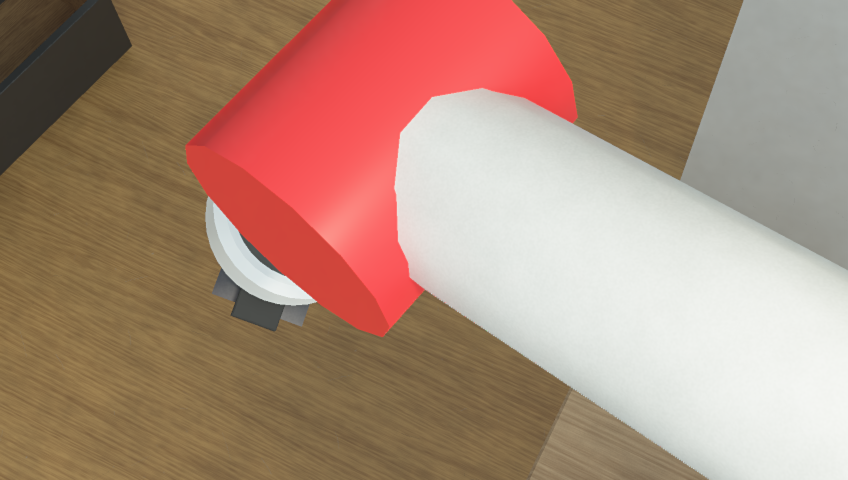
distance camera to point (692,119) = 180.3cm
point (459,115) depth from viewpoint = 36.6cm
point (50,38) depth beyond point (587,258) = 137.7cm
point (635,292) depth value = 32.5cm
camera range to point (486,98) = 37.3cm
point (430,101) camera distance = 37.1cm
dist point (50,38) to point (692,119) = 86.7cm
